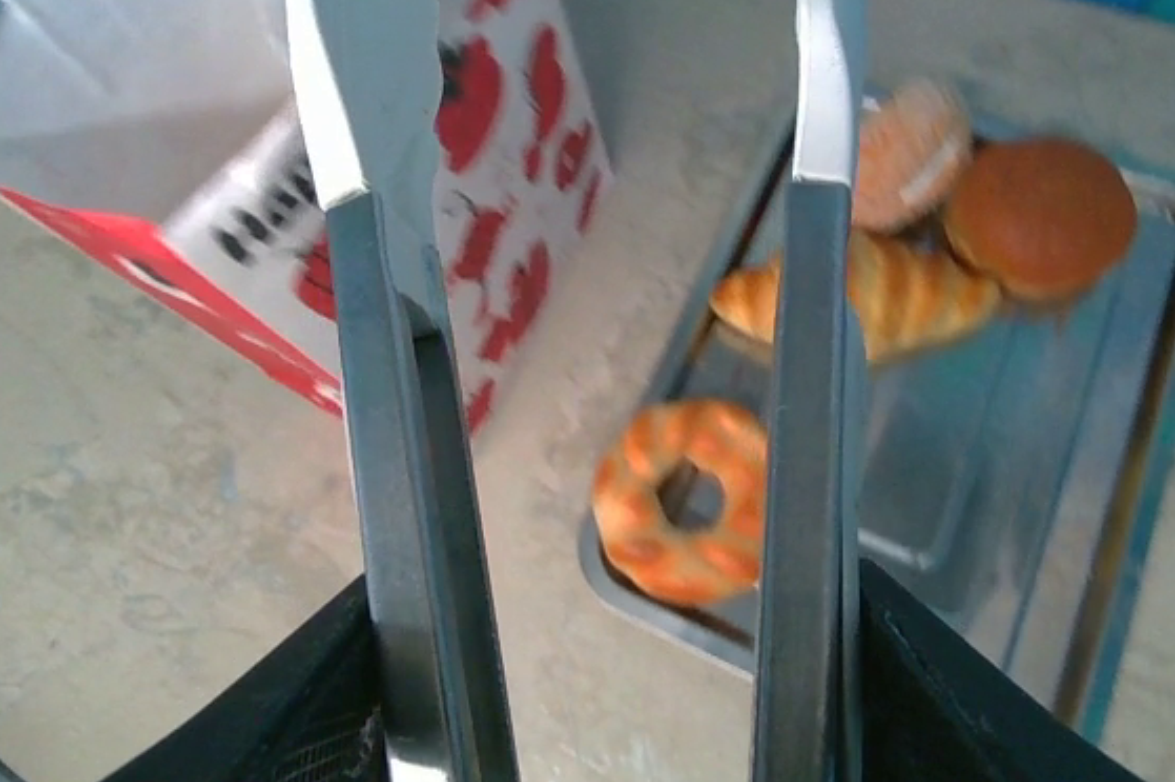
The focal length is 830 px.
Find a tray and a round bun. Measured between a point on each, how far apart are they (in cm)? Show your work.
Tray: at (1020, 442), depth: about 43.1 cm
Round bun: at (1039, 215), depth: about 43.1 cm
Gap in the image plane: about 12.0 cm
Depth gap = 43.1 - 43.1 = 0.0 cm
Total distance = sqrt(gap in the image plane^2 + depth gap^2) = sqrt(12.0^2 + 0.0^2) = 12.0 cm
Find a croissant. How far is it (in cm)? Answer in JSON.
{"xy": [917, 299], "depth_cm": 43.1}
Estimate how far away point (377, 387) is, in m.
0.087
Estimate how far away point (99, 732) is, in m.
0.445
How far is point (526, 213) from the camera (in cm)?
42.2
